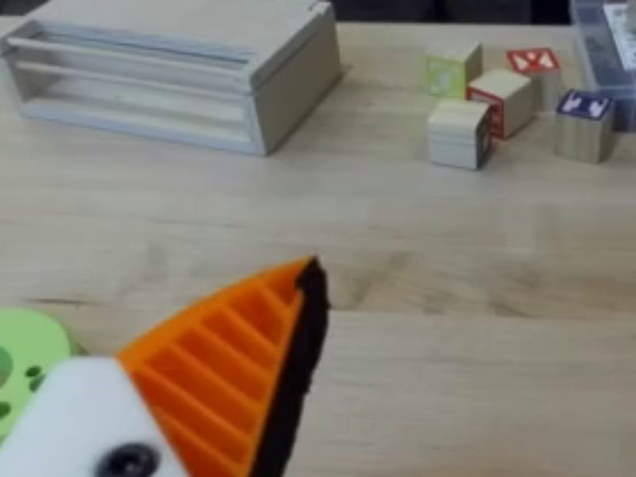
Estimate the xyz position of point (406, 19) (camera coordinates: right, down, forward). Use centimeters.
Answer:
(28.2, -69.3, 264.3)

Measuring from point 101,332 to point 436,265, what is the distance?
0.163m

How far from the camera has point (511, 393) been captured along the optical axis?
35.3 cm

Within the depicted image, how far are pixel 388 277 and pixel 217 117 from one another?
0.181 meters

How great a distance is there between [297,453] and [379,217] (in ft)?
0.511

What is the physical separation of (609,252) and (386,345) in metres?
0.128

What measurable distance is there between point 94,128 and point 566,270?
321 millimetres

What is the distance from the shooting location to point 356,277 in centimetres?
42.6

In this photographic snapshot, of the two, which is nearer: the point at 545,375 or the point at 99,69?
the point at 545,375

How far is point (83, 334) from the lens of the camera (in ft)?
1.390

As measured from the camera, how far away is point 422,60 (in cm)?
59.4

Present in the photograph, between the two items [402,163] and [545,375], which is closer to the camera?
[545,375]

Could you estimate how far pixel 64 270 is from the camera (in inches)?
18.22

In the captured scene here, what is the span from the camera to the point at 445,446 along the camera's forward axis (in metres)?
0.338

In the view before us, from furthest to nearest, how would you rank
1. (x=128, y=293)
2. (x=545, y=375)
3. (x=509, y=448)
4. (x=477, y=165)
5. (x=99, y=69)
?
(x=99, y=69) > (x=477, y=165) > (x=128, y=293) > (x=545, y=375) > (x=509, y=448)

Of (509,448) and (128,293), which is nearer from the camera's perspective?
(509,448)

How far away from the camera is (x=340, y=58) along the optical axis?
584 mm

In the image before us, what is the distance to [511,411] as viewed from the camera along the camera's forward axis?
345 mm

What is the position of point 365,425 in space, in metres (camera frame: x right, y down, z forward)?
(0.020, 0.079, 0.353)

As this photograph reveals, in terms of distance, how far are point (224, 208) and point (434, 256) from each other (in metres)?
0.126

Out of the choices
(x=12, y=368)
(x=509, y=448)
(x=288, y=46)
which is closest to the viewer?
(x=509, y=448)

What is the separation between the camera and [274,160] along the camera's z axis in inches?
20.36

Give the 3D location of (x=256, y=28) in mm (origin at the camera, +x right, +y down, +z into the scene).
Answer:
(-36, -131, 538)
